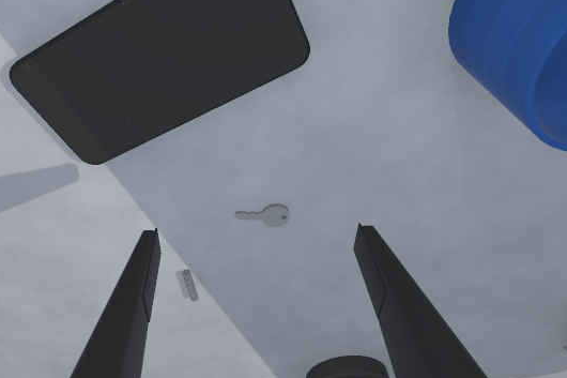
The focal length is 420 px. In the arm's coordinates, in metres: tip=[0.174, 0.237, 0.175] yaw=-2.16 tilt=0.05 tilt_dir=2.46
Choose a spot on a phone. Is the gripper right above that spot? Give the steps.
Phone: pixel (167, 50)
Going straight down, the gripper lands at: (245, 98)
Offset right in the image ≈ -0.043 m
Offset up in the image ≈ 0.034 m
Image right, in the arm's axes = (cos(yaw), sin(yaw)) = (cos(-2.16), sin(-2.16)) = (-0.556, -0.831)
Image up, in the arm's axes = (-sin(yaw), cos(yaw)) = (0.831, -0.556)
Move = offset right * image right + offset up * image up = -0.043 * (-0.556, -0.831) + 0.034 * (0.831, -0.556) = (0.052, 0.017) m
Goal = tip + move = (0.174, 0.237) + (0.052, 0.017) = (0.226, 0.254) m
Distance to move = sqrt(0.052^2 + 0.017^2) = 0.055 m
Lined up (within 0.02 m)? 0.055 >= 0.02, so no
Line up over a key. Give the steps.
Key: pixel (267, 215)
Going straight down, the gripper lands at: (245, 98)
Offset right in the image ≈ 0.017 m
Offset up in the image ≈ -0.093 m
Image right, in the arm's axes = (cos(yaw), sin(yaw)) = (cos(-2.16), sin(-2.16)) = (-0.556, -0.831)
Image up, in the arm's axes = (-sin(yaw), cos(yaw)) = (0.831, -0.556)
Move = offset right * image right + offset up * image up = 0.017 * (-0.556, -0.831) + (-0.093) * (0.831, -0.556) = (-0.087, 0.038) m
Goal = tip + move = (0.174, 0.237) + (-0.087, 0.038) = (0.087, 0.275) m
Distance to move = sqrt((-0.087)^2 + 0.038^2) = 0.095 m
Lined up to begin with (within 0.02 m)? 0.095 >= 0.02, so no
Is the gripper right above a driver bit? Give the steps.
Driver bit: pixel (189, 285)
Going straight down, the gripper lands at: (245, 98)
Offset right in the image ≈ -0.046 m
Offset up in the image ≈ -0.170 m
Image right, in the arm's axes = (cos(yaw), sin(yaw)) = (cos(-2.16), sin(-2.16)) = (-0.556, -0.831)
Image up, in the arm's axes = (-sin(yaw), cos(yaw)) = (0.831, -0.556)
Move = offset right * image right + offset up * image up = -0.046 * (-0.556, -0.831) + (-0.170) * (0.831, -0.556) = (-0.116, 0.133) m
Goal = tip + move = (0.174, 0.237) + (-0.116, 0.133) = (0.058, 0.370) m
Distance to move = sqrt((-0.116)^2 + 0.133^2) = 0.176 m
Lined up (within 0.02 m)? 0.176 >= 0.02, so no
